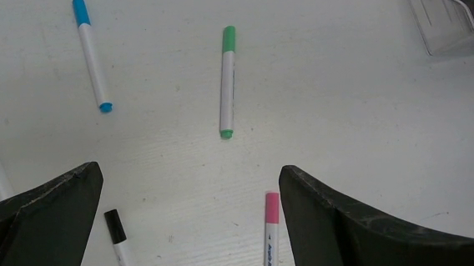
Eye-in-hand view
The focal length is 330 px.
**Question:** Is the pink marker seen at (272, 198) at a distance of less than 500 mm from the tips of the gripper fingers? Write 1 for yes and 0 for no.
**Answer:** 1

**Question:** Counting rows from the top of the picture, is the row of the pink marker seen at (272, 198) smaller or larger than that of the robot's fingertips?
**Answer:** larger

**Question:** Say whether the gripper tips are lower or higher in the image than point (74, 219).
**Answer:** higher

